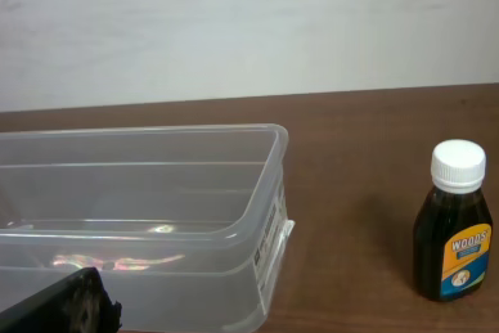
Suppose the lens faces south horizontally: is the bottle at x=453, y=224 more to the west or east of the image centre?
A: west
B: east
A: west
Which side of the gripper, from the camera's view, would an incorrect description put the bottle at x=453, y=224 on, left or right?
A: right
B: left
B: left
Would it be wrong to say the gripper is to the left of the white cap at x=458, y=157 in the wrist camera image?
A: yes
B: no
B: no
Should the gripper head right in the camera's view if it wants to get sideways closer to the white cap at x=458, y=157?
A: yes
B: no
A: yes
